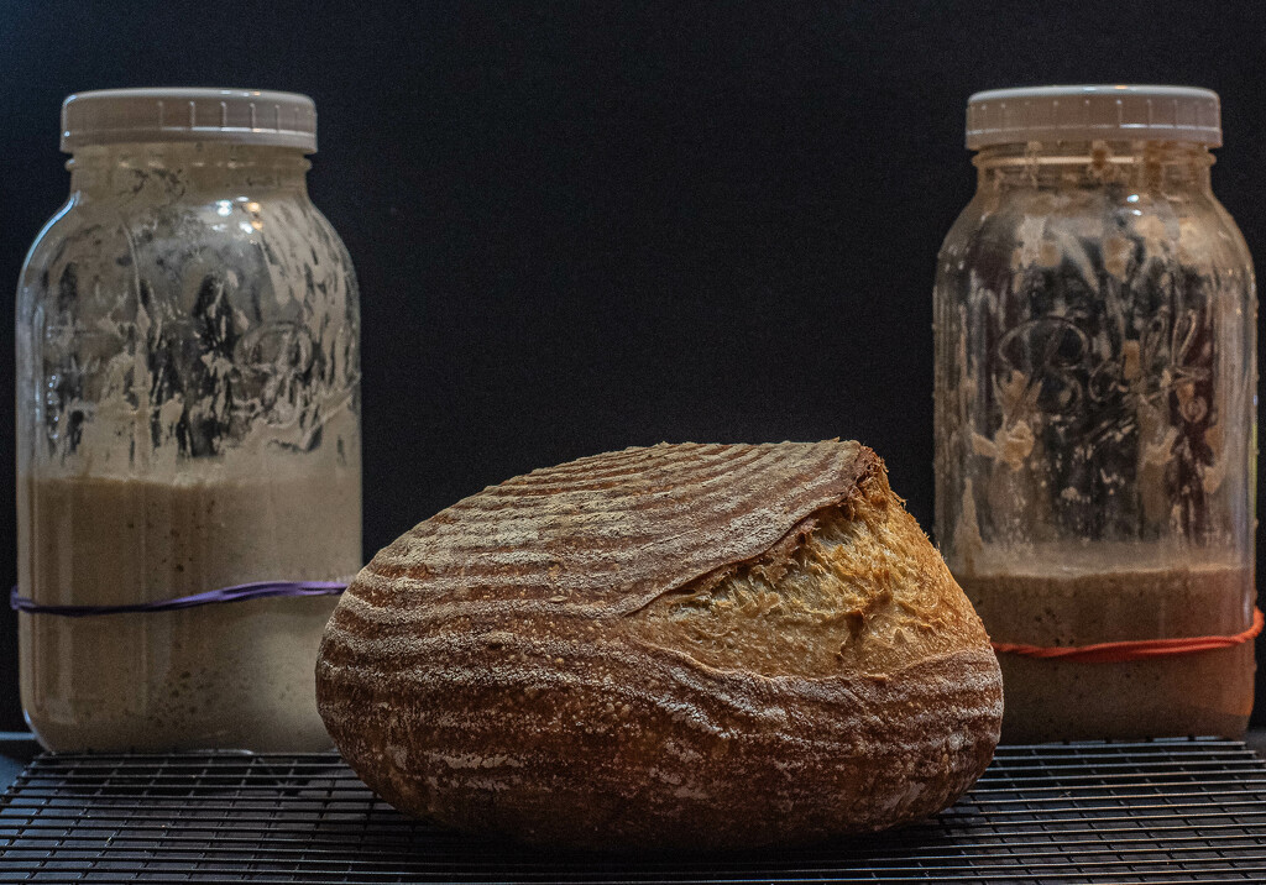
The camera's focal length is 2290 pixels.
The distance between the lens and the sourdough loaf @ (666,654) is 26.6 inches.
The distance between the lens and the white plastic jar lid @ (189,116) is 31.8 inches.
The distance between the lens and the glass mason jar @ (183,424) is 31.7 inches.
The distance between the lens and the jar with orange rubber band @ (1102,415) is 32.0 inches.
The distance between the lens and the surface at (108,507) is 31.6 inches.
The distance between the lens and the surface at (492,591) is 27.4 inches.
